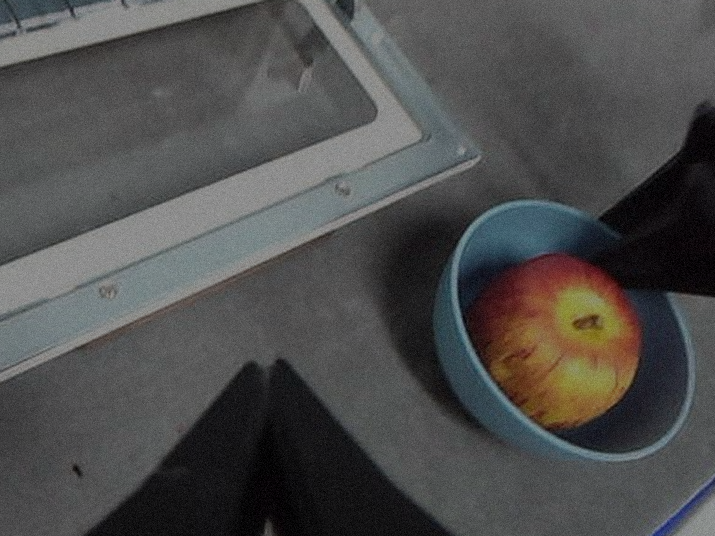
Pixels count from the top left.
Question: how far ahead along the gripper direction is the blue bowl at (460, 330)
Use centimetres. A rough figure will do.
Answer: 20 centimeters

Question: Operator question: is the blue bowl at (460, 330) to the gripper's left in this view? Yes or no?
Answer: No

